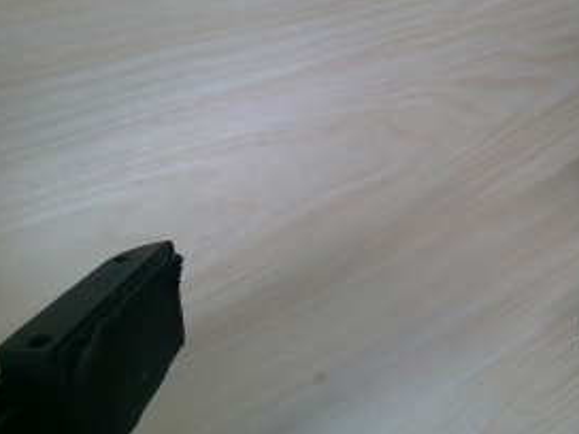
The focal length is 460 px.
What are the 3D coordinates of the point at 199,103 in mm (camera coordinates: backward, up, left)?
(-210, 50, 39)

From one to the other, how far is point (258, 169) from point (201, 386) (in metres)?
0.099

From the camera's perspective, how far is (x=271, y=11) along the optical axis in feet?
0.730

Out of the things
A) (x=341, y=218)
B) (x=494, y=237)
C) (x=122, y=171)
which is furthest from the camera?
(x=494, y=237)

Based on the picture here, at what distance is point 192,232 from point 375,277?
9.1 centimetres

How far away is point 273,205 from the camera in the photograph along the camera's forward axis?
0.709 ft

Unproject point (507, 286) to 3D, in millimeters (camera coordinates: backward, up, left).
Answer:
(-249, -39, -124)

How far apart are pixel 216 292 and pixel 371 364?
85mm

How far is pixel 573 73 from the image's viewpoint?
10.81 inches

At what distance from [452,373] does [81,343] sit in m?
0.215

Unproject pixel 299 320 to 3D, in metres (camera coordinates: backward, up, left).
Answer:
(-0.215, -0.048, -0.005)

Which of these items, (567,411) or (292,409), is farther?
(567,411)

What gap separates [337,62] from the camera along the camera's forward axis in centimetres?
23.0

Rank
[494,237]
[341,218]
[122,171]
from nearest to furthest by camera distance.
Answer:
1. [122,171]
2. [341,218]
3. [494,237]

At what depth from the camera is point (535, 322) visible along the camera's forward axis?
0.829 ft

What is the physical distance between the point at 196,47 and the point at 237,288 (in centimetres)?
10.9

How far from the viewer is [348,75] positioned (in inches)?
9.11

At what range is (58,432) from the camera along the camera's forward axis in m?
0.064

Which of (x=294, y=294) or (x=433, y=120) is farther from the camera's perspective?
(x=433, y=120)

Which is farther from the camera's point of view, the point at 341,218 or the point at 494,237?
the point at 494,237

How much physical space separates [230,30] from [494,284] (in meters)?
0.190

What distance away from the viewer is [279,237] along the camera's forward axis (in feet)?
0.708

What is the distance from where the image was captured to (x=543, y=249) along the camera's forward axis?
258mm
